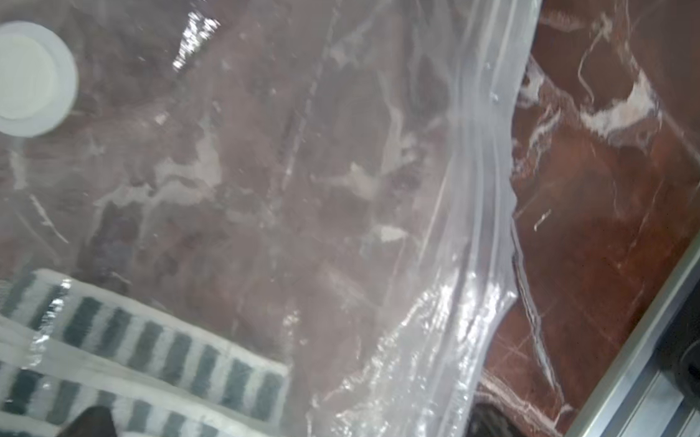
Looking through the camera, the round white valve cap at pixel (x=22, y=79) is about 0.21 metres away.
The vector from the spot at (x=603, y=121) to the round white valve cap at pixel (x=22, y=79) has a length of 0.37 metres.
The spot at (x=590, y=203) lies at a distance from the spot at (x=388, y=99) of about 0.15 metres.
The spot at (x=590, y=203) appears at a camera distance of 0.30 metres.
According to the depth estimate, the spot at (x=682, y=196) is 0.32 metres from the camera.
